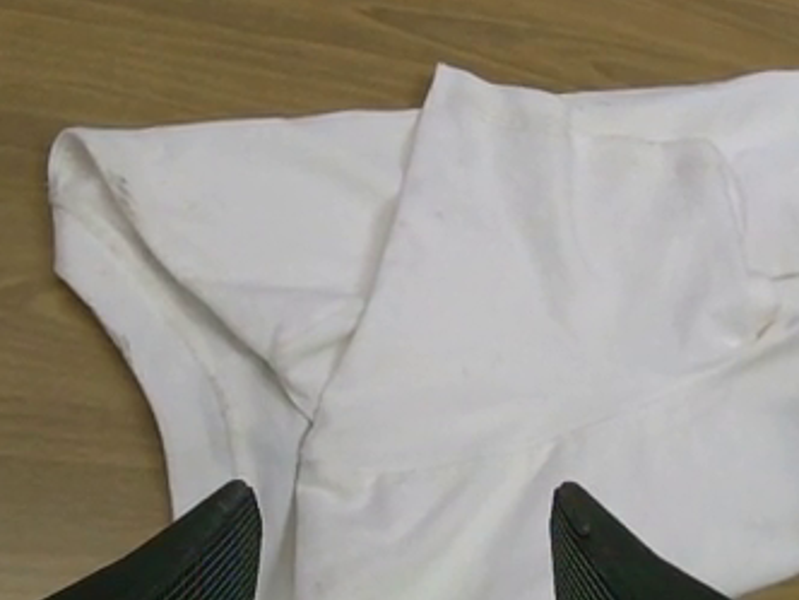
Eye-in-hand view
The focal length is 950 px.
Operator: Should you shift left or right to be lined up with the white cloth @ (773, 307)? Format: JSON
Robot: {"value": "right"}
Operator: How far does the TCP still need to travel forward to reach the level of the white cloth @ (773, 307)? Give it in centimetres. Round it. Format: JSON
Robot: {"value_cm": 23}
